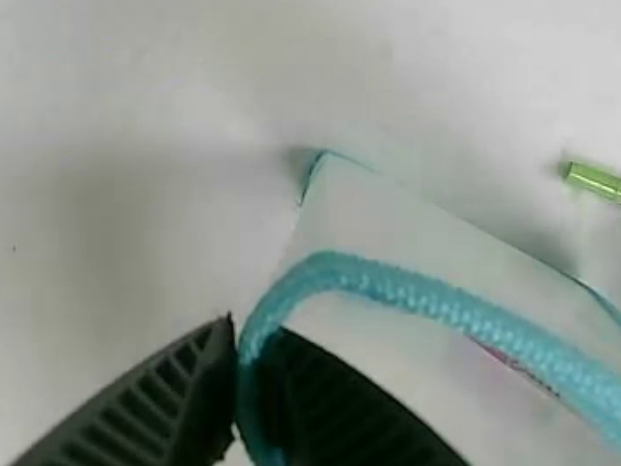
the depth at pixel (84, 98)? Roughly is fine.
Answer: The camera is 0.30 m from pixel (84, 98).
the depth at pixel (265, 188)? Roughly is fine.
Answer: The camera is 0.30 m from pixel (265, 188).
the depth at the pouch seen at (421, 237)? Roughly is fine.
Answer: The camera is 0.28 m from the pouch seen at (421, 237).
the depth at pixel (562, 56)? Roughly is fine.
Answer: The camera is 0.32 m from pixel (562, 56).
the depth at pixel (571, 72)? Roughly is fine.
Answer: The camera is 0.32 m from pixel (571, 72).
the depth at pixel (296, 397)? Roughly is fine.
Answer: The camera is 0.12 m from pixel (296, 397).
